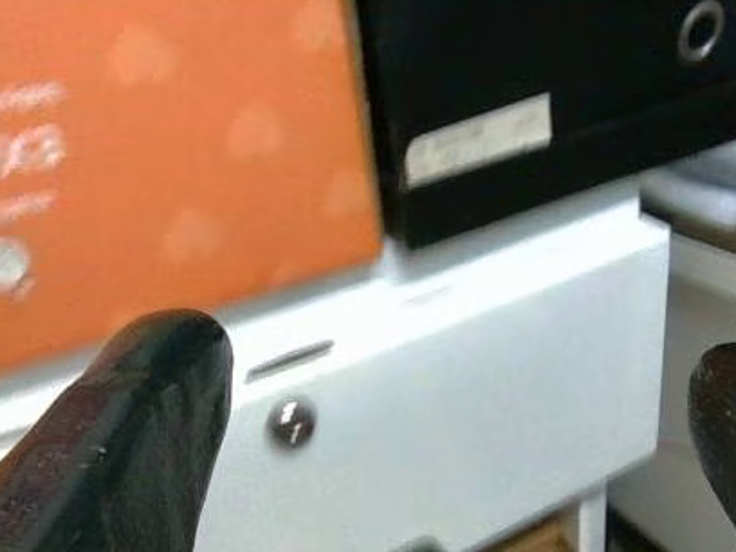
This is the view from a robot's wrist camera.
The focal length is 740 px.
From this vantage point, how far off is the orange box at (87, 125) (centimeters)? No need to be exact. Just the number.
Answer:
26
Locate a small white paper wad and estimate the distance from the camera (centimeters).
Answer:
No small white paper wad in view.
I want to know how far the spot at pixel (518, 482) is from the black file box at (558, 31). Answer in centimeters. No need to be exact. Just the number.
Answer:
23
